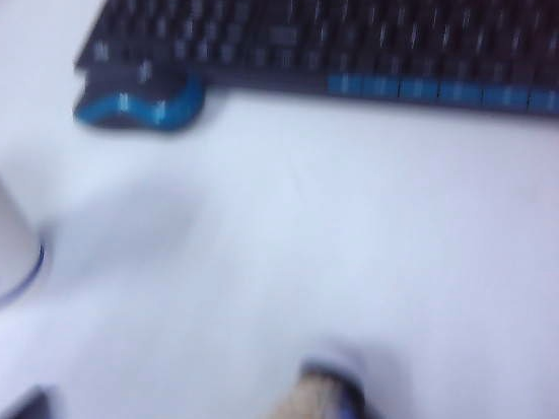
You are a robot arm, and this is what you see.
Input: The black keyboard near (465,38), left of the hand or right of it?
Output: right
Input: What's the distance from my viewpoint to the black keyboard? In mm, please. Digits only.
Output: 281
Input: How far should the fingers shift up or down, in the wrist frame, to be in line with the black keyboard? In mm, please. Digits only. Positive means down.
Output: -23
